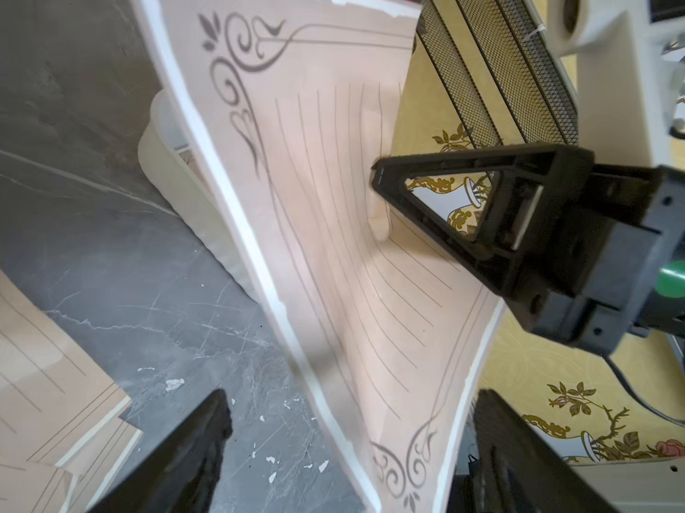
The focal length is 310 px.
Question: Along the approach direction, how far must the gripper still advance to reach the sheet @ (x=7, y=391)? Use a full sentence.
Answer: Counting only the direction the gripper points, the sheet @ (x=7, y=391) is ahead of the jaw tips by 5.4 cm.

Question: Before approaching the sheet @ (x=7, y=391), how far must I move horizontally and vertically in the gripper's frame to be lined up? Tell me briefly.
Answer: The gripper should go 19.2 cm left and 6.5 cm down.

